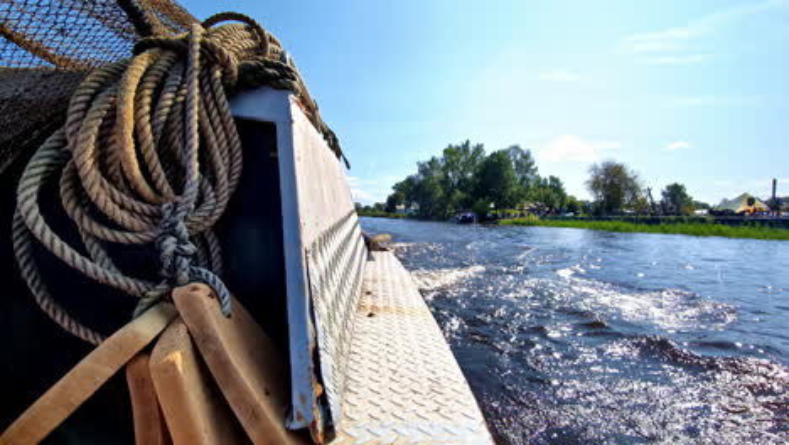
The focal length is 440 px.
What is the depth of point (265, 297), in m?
0.975
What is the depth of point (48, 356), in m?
0.969
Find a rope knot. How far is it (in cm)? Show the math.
Location: (181, 260)
Opposite edges: (164, 204), (226, 316)
Size in the image = √((226 - 164)² + (316 - 204)²) = 128 px
True size ≈ 23.9 cm
Depth = focal length × true size / size in the image = 440 × 23.9 / 128 = 82.2 cm
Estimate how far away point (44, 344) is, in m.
0.971
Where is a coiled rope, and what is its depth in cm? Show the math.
Location: (150, 162)
Opposite edges: (42, 307), (255, 24)
Size in the image = √((255 - 42)² + (307 - 24)²) = 354 px
True size ≈ 71.2 cm
Depth = focal length × true size / size in the image = 440 × 71.2 / 354 = 88.5 cm
